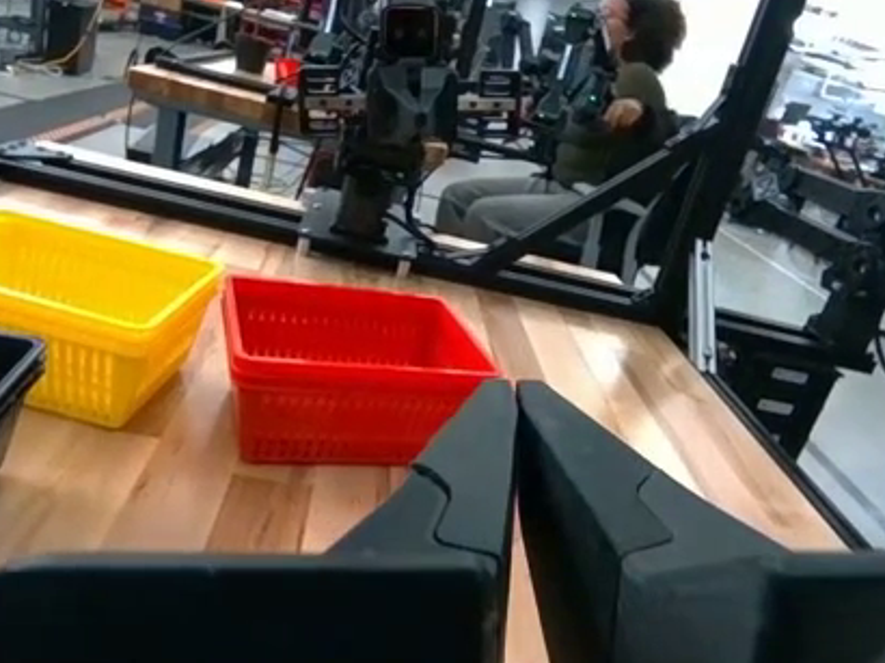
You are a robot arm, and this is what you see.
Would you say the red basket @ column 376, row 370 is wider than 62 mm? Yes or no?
Yes

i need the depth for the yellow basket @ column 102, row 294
Approximately 465 mm

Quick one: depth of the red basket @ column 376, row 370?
Approximately 379 mm

